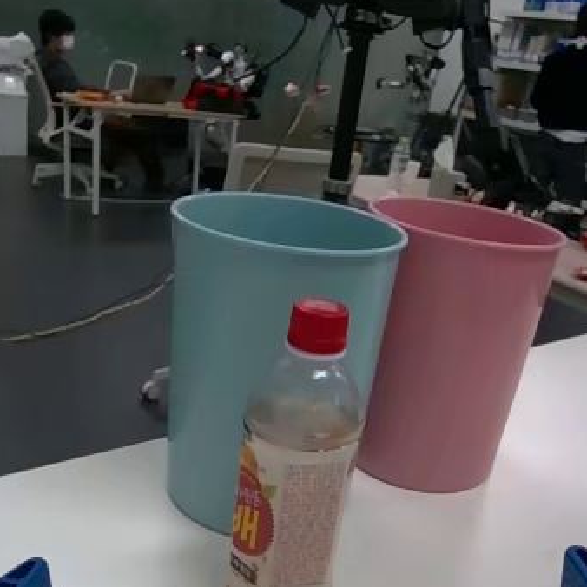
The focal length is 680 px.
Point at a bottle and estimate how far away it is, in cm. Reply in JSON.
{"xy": [303, 436], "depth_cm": 35.5}
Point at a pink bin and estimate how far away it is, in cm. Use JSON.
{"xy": [464, 309], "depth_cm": 51.4}
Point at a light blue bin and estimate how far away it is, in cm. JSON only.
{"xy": [237, 275], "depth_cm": 41.5}
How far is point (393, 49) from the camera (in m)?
7.856
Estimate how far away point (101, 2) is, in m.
6.299
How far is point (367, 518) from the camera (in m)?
0.549
